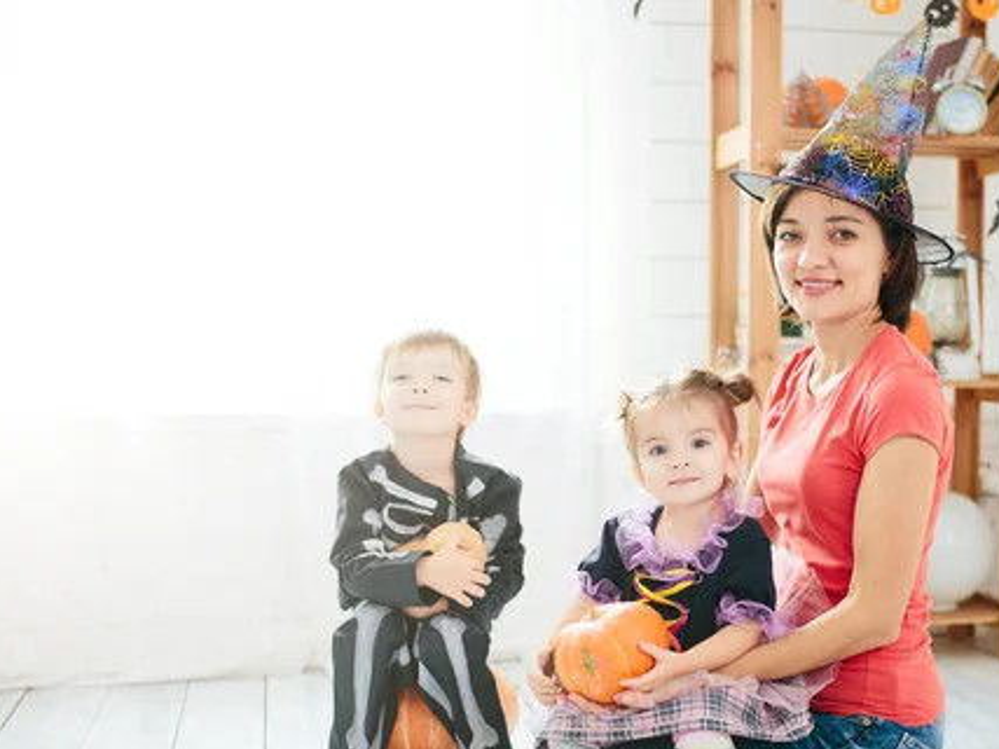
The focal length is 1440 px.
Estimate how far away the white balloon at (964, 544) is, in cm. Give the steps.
Endpoints: (961, 493), (934, 611)
True span ≈ 29.1 cm
Span in the image = √((961 − 934)² + (611 − 493)²) = 121 px
Distance from the camera = focal length × true span / span in the image = 1440 × 29.1 / 121 = 346.3 cm
